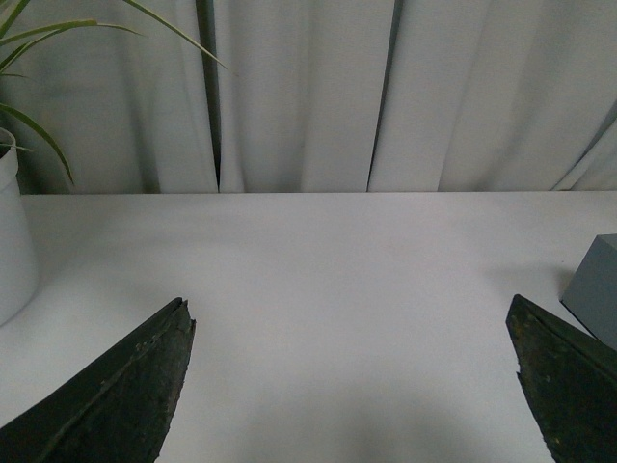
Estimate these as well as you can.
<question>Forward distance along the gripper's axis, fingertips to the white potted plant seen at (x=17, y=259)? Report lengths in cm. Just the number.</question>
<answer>19.2</answer>
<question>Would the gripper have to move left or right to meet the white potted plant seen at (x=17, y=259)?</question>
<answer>left</answer>
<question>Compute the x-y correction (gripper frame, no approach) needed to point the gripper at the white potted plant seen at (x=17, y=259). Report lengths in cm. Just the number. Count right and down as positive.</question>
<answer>(-25.6, 11.2)</answer>
